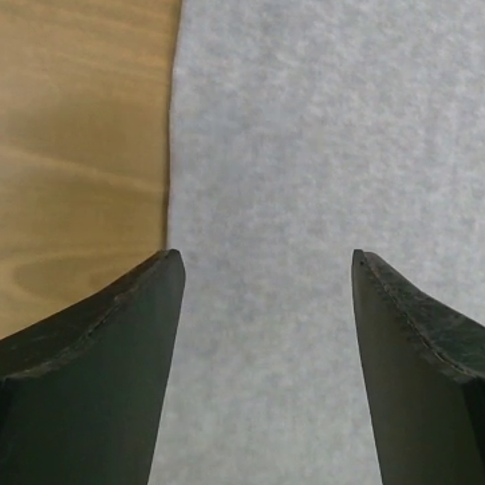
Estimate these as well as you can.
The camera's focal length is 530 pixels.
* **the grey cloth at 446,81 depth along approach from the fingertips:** 7 in
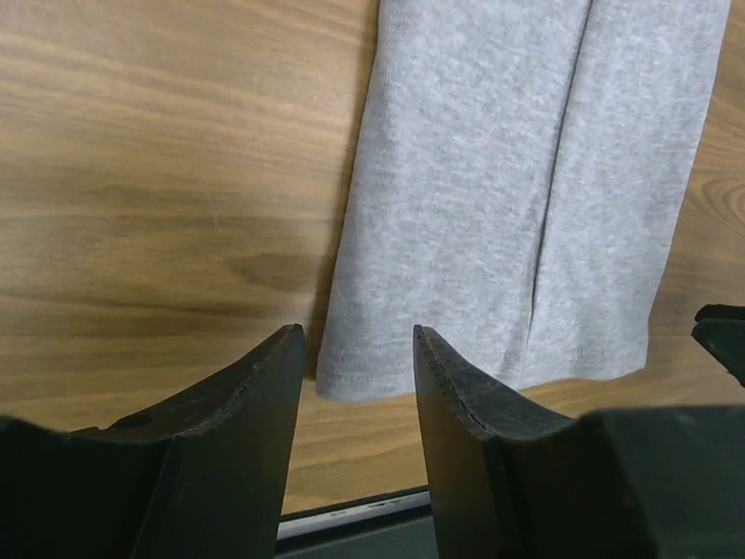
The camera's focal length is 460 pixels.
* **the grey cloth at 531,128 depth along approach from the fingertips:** 4 in
